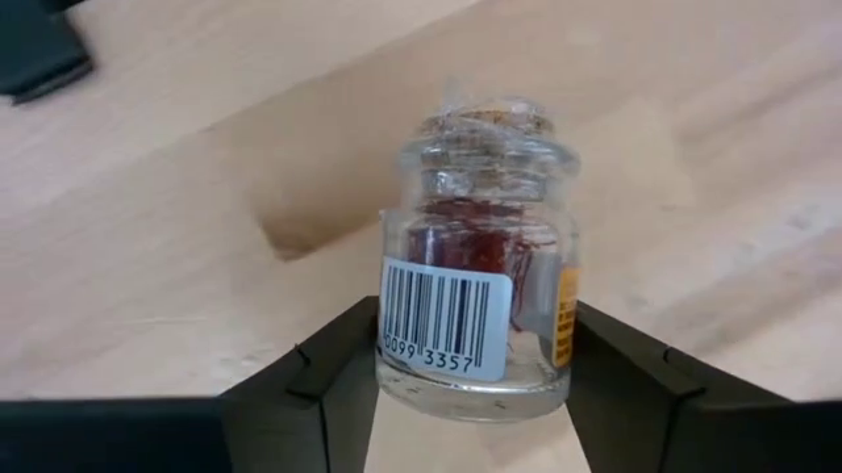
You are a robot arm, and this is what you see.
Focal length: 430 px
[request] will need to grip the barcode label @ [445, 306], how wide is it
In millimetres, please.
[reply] 18 millimetres.
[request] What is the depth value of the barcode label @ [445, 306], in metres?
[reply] 0.076 metres.
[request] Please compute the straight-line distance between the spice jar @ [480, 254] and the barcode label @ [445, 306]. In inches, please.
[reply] 0.4 inches.
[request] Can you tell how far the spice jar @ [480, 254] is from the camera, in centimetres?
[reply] 7.5 centimetres.
